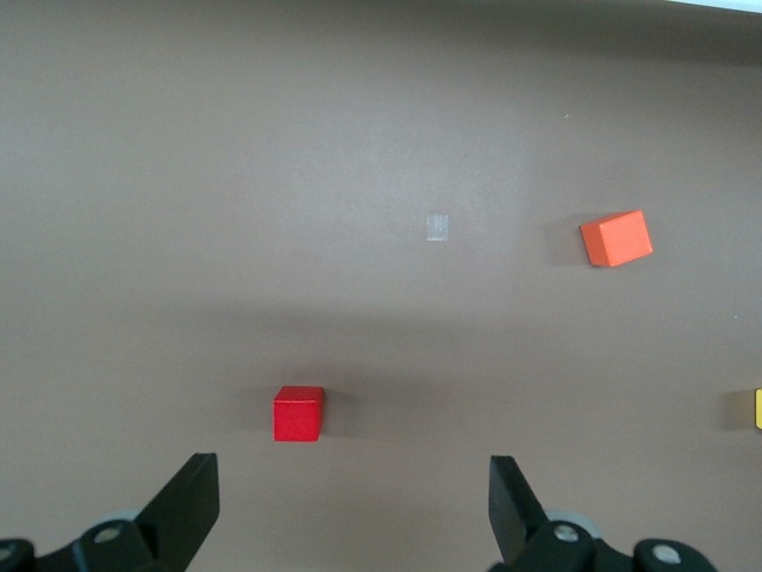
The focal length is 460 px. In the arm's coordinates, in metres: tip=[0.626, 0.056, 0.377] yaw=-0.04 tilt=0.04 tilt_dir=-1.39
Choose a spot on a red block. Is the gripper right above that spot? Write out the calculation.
Red block: pixel (298, 405)
Spot straight below the gripper: (373, 302)
Offset right in the picture ≈ -0.083 m
Offset up in the picture ≈ -0.103 m
Picture right, in the arm's axes = (cos(yaw), sin(yaw)) = (cos(-0.04), sin(-0.04)) = (0.999, -0.040)
Picture up, in the arm's axes = (-sin(yaw), cos(yaw)) = (0.040, 0.999)
Move = offset right * picture right + offset up * picture up = -0.083 * (0.999, -0.040) + (-0.103) * (0.040, 0.999) = (-0.087, -0.100) m
New position = tip + move = (0.626, 0.056) + (-0.087, -0.100) = (0.539, -0.044) m
Distance to move = sqrt((-0.087)^2 + (-0.100)^2) = 0.133 m
Lined up (within 0.02 m)? 0.133 >= 0.02, so no
